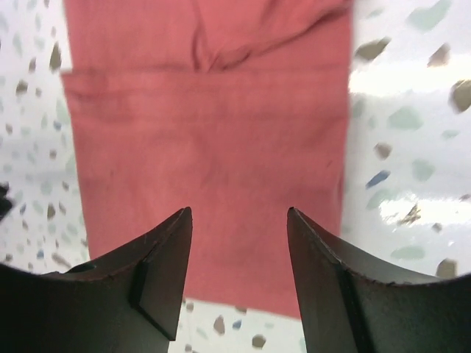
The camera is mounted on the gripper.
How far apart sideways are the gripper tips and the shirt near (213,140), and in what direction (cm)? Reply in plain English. 2.1 cm to the left to line up with the shirt near (213,140).
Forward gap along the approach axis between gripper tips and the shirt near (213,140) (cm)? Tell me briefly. 9.3 cm ahead.
